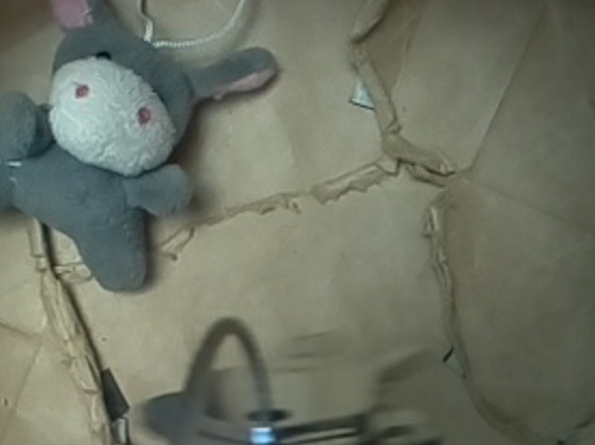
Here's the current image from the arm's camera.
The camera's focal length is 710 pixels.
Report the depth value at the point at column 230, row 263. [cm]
20.6 centimeters
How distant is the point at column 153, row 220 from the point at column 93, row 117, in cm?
4.9 centimeters
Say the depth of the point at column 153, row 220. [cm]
20.4 centimeters
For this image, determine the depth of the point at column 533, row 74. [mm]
208 millimeters
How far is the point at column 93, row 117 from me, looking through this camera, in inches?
6.4 inches
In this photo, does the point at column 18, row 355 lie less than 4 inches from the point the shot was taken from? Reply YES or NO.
NO
